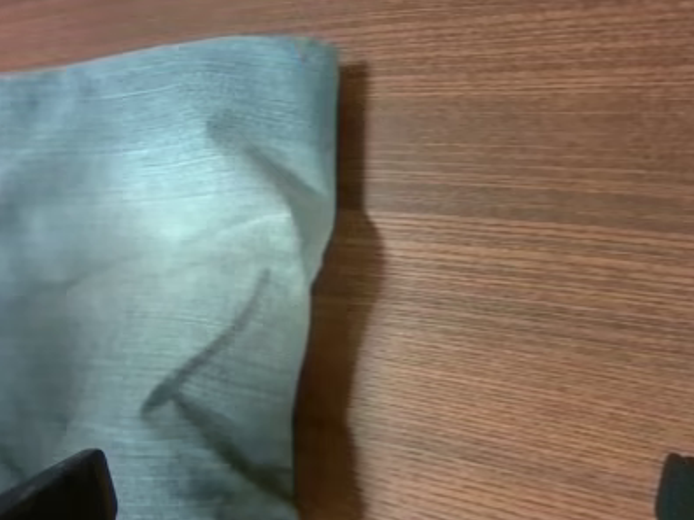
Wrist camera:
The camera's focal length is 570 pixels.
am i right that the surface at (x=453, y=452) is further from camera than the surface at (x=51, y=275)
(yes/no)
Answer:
no
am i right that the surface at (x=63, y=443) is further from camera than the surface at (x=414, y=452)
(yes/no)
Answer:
yes
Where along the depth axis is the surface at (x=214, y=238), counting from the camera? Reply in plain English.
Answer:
The z-distance from the camera to the surface at (x=214, y=238) is 25.7 cm.
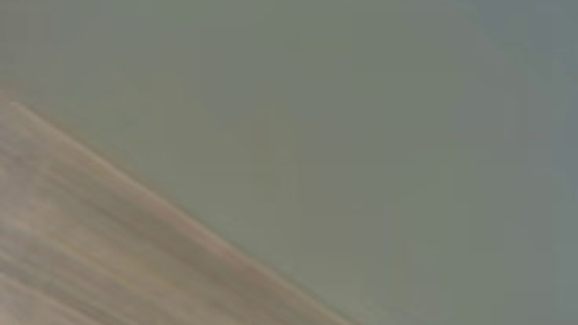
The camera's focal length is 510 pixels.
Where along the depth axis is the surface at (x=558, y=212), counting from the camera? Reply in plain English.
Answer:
The z-distance from the camera to the surface at (x=558, y=212) is 63.6 cm.
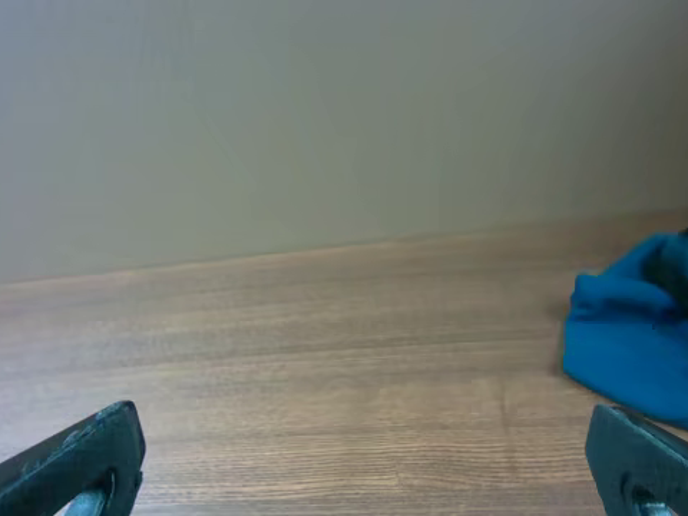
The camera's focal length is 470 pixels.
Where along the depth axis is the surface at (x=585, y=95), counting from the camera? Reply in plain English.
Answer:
The z-distance from the camera to the surface at (x=585, y=95) is 51.7 cm.
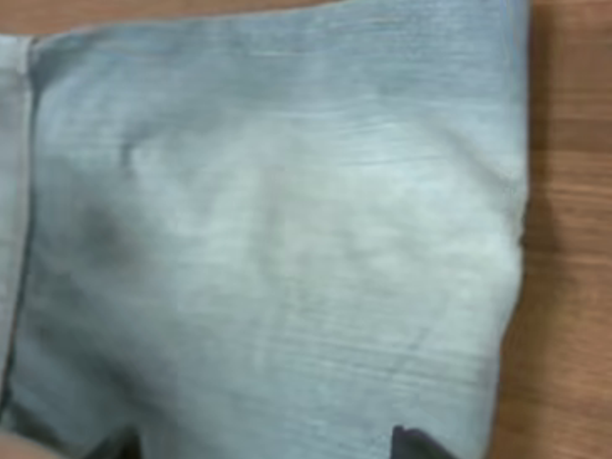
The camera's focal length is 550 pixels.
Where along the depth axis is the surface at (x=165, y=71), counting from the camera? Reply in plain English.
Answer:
The z-distance from the camera to the surface at (x=165, y=71) is 25.3 cm.
